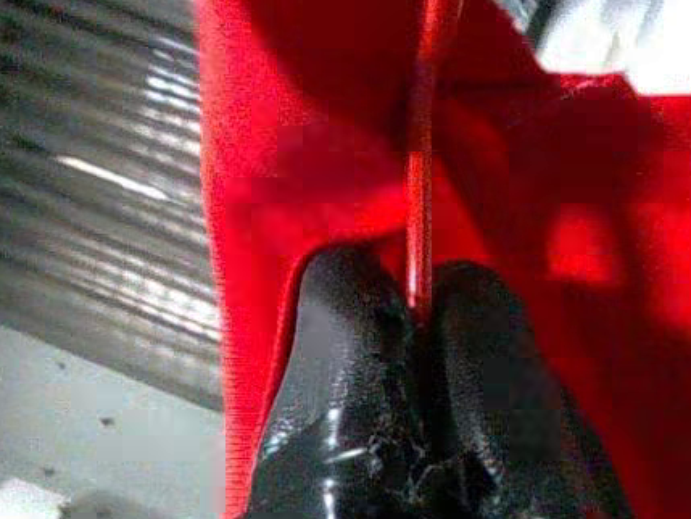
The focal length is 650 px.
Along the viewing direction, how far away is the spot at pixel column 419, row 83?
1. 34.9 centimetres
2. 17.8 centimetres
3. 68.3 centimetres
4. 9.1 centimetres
4.
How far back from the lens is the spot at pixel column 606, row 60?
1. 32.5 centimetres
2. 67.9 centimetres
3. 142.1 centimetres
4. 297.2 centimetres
2.
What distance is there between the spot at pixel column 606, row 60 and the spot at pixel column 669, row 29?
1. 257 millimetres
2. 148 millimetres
2.
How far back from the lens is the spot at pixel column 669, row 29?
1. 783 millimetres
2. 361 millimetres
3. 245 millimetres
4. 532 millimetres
4.
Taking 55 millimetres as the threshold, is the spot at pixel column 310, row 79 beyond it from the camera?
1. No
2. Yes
2.
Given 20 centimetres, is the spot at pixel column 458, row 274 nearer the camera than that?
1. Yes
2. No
1.
